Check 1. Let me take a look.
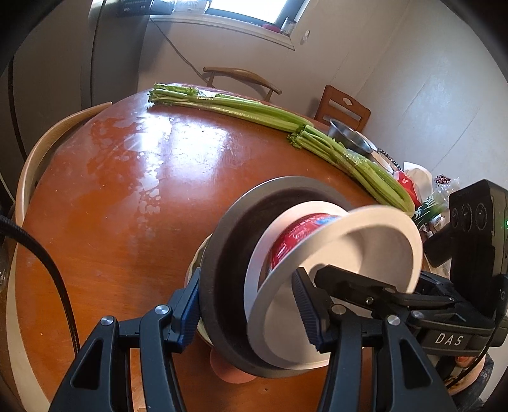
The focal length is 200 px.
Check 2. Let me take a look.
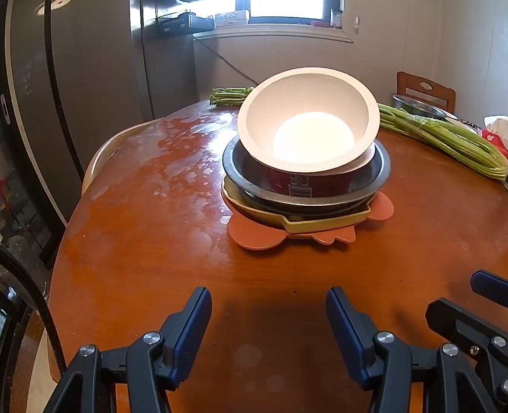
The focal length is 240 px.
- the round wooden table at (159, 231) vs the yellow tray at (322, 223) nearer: the yellow tray
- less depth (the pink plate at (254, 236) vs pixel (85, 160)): the pink plate at (254, 236)
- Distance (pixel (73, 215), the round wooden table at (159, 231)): 15.5 cm
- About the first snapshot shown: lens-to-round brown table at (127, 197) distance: 20.5 cm
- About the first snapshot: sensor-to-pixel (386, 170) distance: 47.7 cm
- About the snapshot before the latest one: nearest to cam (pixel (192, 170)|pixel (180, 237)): pixel (180, 237)
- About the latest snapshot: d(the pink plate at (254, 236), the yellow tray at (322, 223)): 5.3 cm
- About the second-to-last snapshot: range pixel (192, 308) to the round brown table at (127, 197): 18.9 cm
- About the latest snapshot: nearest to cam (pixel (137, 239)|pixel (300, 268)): pixel (300, 268)
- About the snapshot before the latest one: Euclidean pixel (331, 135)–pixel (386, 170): 20.3 cm
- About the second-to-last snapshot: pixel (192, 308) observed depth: 8.4 cm
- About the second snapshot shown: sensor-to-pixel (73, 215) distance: 25.2 cm
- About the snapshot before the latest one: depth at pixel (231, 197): 26.6 cm
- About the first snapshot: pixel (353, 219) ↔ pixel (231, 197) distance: 19.9 cm
